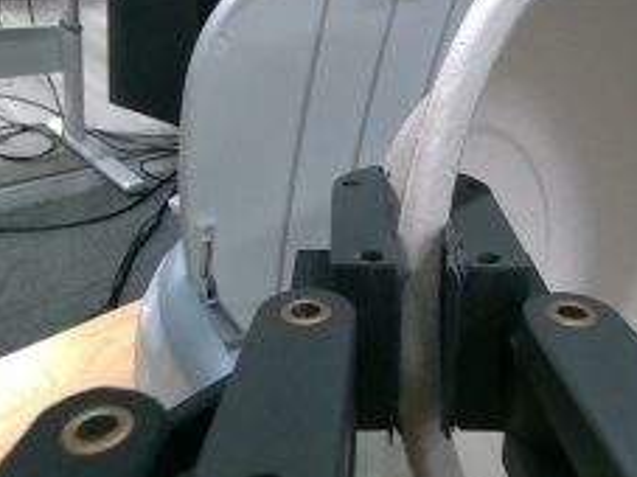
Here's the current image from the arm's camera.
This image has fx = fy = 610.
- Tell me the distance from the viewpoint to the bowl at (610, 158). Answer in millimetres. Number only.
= 184
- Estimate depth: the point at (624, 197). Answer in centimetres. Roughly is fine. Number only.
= 19
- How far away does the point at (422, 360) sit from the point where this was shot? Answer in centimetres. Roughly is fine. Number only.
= 9
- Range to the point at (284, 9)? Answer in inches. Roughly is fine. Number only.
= 8
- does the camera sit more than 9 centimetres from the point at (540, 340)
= No
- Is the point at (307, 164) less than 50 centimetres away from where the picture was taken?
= Yes
